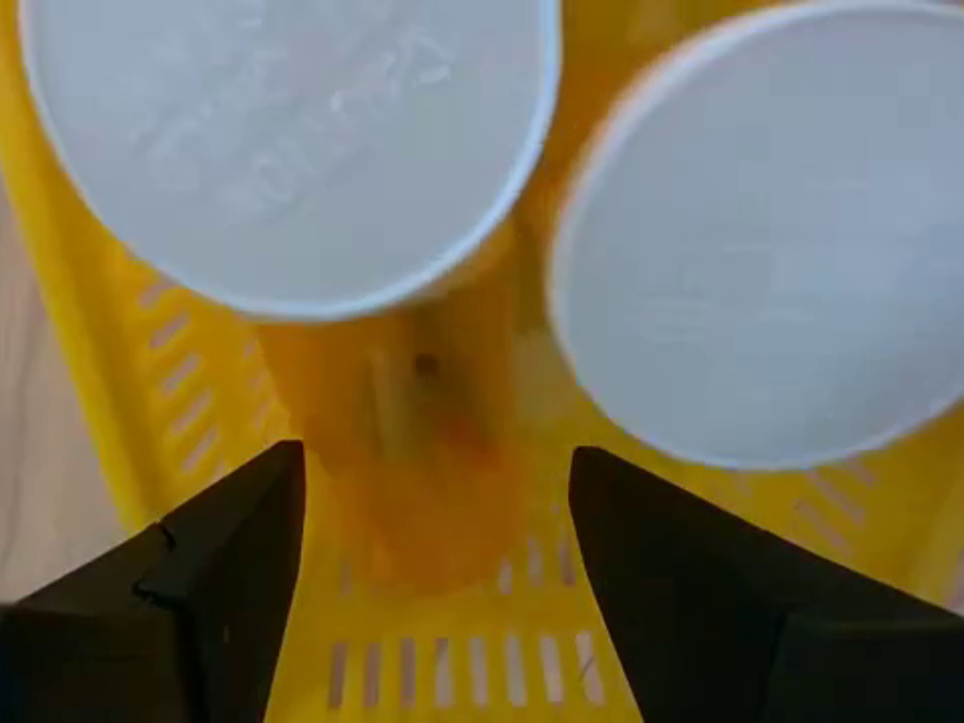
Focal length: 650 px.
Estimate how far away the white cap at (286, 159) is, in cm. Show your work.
Physical size ≈ 3.9 cm
Opposite edges: (61, 159), (535, 159)
Size in the image = 535 - 61 = 474 px
Depth = focal length × physical size / size in the image = 650 × 3.9 / 474 = 5.3 cm
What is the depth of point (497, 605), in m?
0.142
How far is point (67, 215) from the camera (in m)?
0.073
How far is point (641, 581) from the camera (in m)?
0.083
